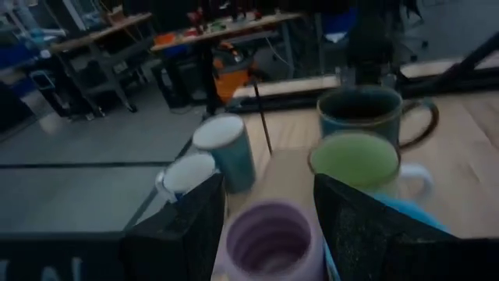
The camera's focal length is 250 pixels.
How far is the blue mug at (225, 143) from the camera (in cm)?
44.8
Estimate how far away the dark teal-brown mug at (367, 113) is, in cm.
31.4
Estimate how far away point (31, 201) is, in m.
2.160
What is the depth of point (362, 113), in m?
0.339
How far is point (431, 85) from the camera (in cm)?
53.6
